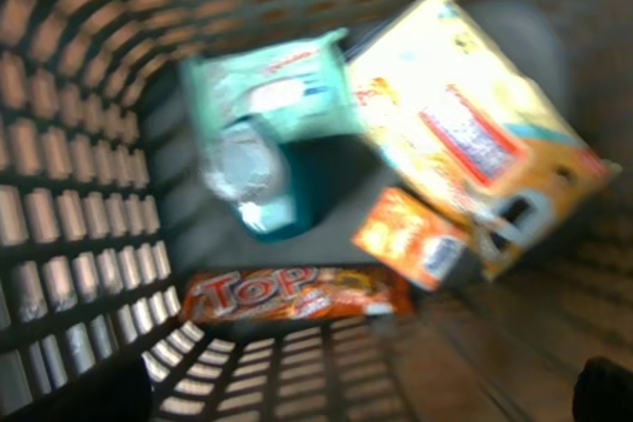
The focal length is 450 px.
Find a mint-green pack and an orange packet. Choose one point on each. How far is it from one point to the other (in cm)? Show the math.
Mint-green pack: at (279, 83), depth ≈ 34.0 cm
Orange packet: at (407, 236), depth ≈ 34.8 cm
Difference in the image plane ≈ 15.2 cm
Depth difference = 34.8 - 34.0 = 0.8 cm
Distance = √(difference in the image plane² + depth difference²) = √(15.2² + 0.8²) = 15.2 cm
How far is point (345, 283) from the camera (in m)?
0.342
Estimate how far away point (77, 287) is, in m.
0.234
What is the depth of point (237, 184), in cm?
20.4
